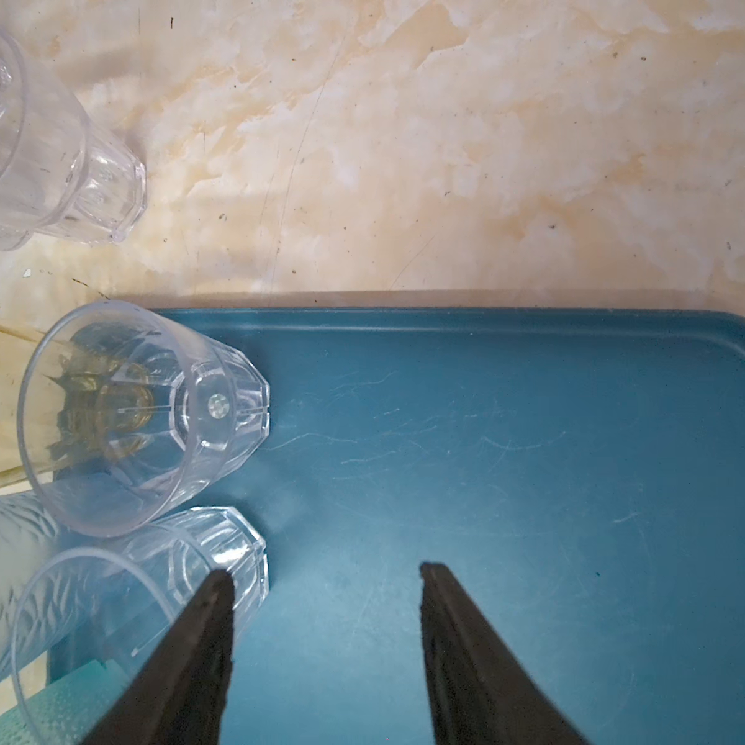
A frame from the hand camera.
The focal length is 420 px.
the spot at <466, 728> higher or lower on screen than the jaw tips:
lower
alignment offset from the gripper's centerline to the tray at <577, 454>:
right by 119 mm and down by 35 mm
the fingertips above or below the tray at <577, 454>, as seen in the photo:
below
